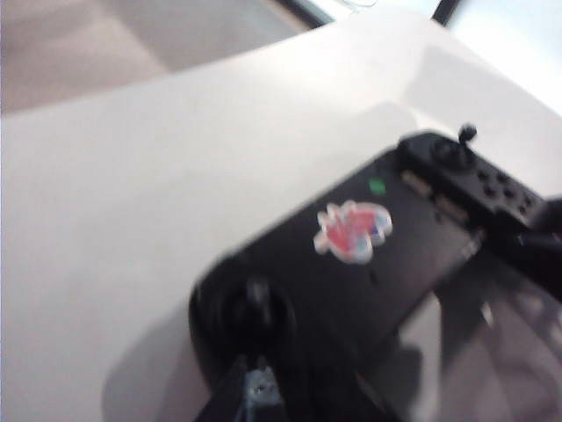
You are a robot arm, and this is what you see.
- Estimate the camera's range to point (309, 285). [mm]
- 186 millimeters from the camera.
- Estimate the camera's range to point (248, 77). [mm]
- 319 millimeters from the camera.
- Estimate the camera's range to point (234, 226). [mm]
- 234 millimeters from the camera.
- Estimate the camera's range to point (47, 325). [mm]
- 179 millimeters from the camera.
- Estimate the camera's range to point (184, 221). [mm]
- 228 millimeters from the camera.
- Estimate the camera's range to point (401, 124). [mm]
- 332 millimeters from the camera.
